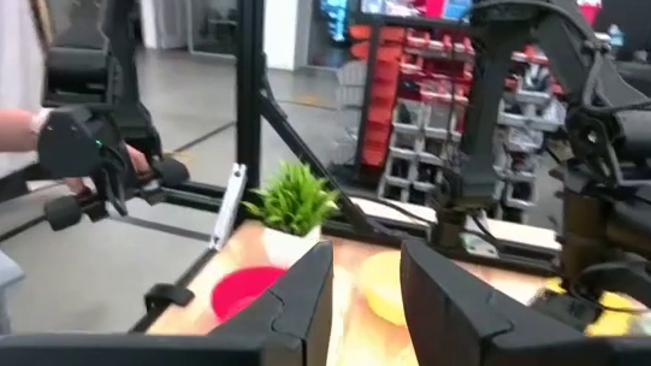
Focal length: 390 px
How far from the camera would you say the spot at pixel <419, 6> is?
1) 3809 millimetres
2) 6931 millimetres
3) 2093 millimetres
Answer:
3
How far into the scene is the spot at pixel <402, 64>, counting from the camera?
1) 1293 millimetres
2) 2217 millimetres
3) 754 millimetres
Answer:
2
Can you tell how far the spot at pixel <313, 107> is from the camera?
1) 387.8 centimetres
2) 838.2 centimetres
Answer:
1
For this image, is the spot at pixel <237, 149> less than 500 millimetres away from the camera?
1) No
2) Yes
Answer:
1
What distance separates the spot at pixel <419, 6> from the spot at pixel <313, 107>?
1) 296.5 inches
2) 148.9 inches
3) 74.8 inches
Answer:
3
